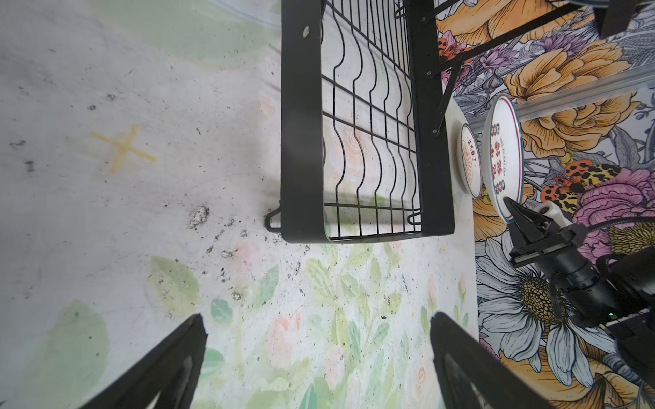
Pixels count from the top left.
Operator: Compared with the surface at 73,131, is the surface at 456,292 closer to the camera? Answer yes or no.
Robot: No.
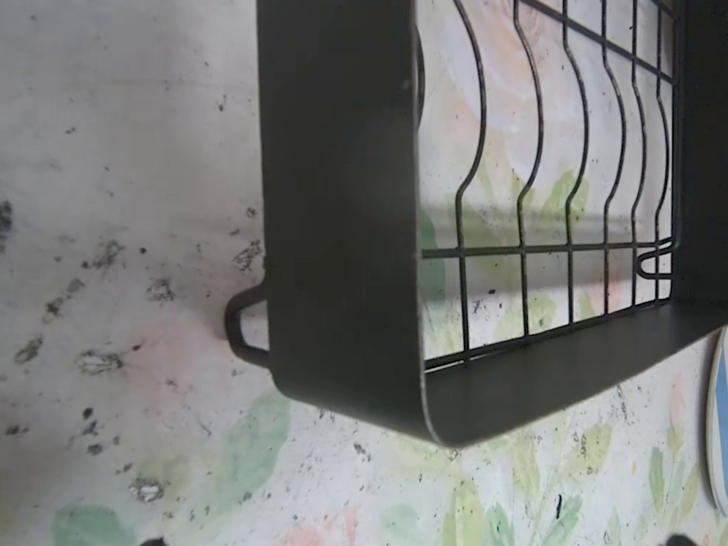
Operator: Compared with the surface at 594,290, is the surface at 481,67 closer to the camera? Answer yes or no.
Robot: Yes.
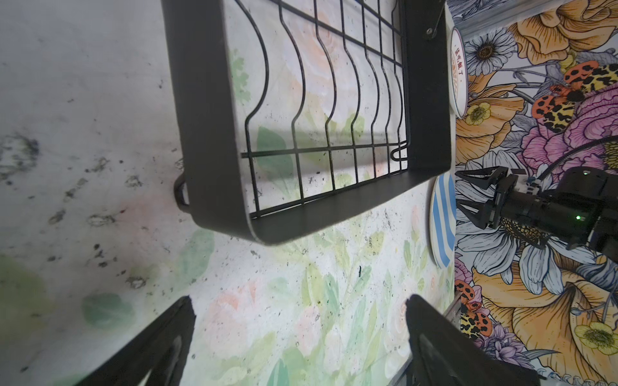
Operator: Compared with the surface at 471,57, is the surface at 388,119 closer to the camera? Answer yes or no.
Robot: Yes.
